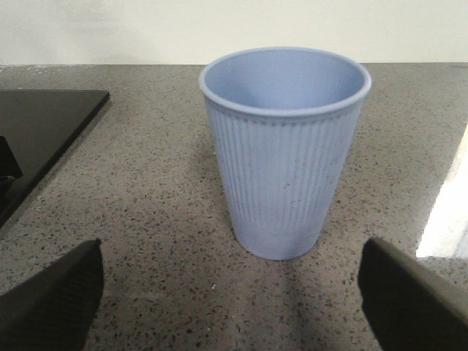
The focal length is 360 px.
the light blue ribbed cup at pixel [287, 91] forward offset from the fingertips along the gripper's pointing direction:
11.6 cm
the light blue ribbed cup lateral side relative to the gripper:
Right
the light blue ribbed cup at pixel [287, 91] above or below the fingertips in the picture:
Above
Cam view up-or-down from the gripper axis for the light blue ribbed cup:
Up
